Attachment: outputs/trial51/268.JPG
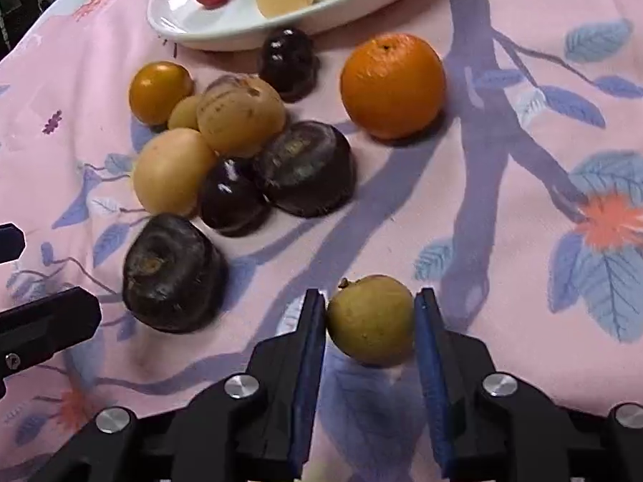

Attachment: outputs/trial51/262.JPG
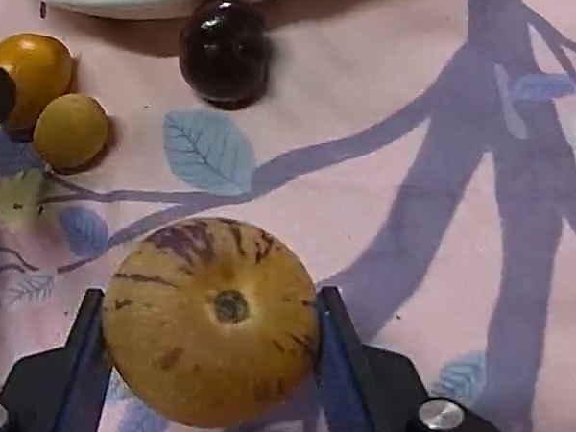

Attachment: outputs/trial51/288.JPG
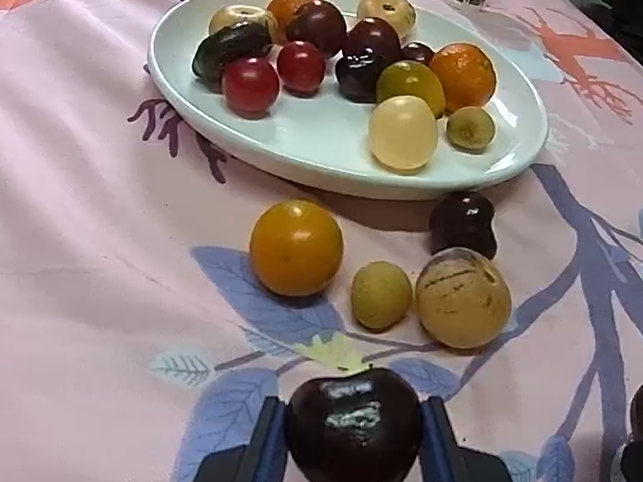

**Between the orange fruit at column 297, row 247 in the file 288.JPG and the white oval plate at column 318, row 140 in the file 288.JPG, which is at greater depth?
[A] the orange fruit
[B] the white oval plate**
B

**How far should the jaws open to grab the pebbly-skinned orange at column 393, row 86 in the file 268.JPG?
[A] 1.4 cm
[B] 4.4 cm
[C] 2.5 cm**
B

